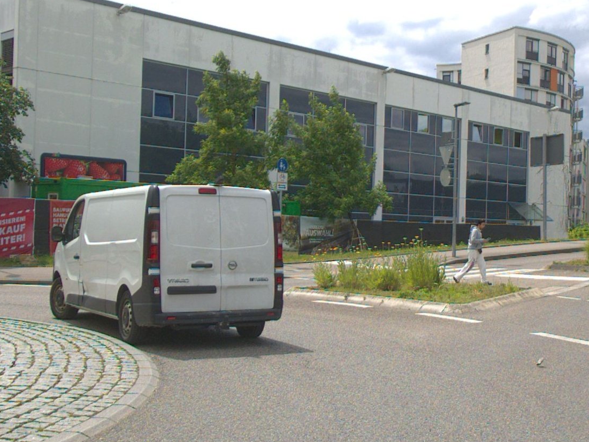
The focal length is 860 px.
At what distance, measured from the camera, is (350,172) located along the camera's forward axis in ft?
124

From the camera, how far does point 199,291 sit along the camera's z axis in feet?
33.9

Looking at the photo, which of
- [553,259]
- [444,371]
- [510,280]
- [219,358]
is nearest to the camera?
[444,371]

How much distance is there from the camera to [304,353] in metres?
10.3

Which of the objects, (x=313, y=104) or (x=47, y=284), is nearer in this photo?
(x=47, y=284)

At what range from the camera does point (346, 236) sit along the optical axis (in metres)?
38.3

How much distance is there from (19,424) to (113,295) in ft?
17.7

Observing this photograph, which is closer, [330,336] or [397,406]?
[397,406]

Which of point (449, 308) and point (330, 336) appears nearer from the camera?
point (330, 336)

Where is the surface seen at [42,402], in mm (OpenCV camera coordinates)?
(-2001, 1377, 7053)

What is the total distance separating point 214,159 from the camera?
109ft

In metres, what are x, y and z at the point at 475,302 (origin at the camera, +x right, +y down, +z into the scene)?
(3.28, 1.40, 15.43)

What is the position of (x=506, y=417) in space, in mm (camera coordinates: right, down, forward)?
(1725, 1518, 6921)

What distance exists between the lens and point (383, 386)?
815 cm

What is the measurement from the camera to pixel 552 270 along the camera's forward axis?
24061mm

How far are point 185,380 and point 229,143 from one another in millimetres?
24376

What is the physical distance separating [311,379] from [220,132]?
23.9m

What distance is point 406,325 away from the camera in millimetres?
13245

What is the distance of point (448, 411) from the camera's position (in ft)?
23.3

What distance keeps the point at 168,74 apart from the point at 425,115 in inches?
721

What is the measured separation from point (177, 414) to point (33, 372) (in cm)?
223

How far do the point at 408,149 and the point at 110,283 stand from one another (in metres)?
40.4

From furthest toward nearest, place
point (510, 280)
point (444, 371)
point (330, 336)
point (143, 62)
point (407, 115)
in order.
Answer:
point (407, 115)
point (143, 62)
point (510, 280)
point (330, 336)
point (444, 371)
